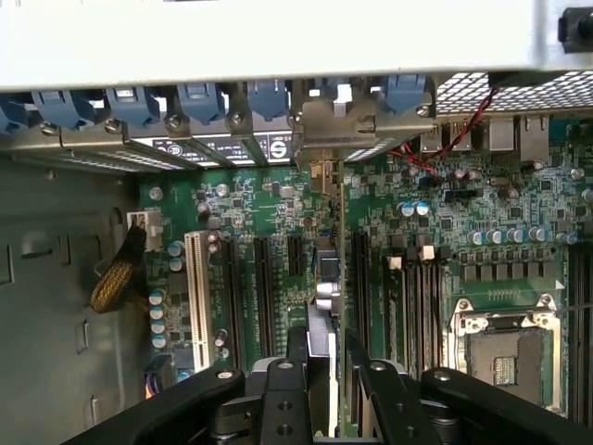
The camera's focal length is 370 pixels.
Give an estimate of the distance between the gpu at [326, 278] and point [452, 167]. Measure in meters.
Estimated: 0.134m.
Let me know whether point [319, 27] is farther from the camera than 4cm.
yes
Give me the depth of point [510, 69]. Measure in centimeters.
I'd estimate 8.1cm.
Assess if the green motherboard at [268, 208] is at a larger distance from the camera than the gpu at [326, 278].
yes
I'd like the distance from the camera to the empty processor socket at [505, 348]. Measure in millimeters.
It's about 237mm away.
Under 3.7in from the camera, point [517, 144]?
no
